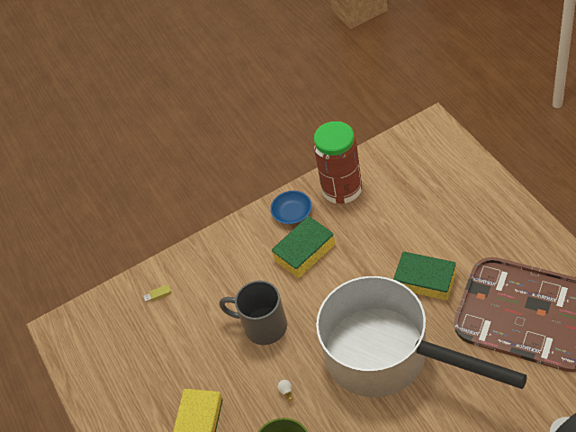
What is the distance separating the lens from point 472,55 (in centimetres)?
279.9

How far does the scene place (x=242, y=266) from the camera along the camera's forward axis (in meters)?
1.657

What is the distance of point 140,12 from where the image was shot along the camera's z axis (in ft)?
10.342

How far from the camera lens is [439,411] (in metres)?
1.437

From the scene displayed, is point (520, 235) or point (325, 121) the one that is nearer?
point (520, 235)

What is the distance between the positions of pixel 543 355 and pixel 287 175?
126.9 cm

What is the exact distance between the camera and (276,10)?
120.29 inches

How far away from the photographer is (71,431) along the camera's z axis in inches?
87.88

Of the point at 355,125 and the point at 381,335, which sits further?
the point at 355,125

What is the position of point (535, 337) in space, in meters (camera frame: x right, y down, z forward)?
(0.398, 0.196, 1.485)

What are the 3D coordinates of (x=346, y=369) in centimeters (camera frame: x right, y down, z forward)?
(9.0, 23.4, 141.0)

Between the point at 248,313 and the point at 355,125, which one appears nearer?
the point at 248,313

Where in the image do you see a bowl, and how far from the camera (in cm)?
(291,207), 171.7 cm

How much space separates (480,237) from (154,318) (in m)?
0.588

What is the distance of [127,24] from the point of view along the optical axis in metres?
3.122

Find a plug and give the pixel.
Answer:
(157,293)

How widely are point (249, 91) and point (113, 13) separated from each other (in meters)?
0.658

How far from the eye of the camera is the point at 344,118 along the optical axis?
272.0 cm

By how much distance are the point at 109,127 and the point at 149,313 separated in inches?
52.31
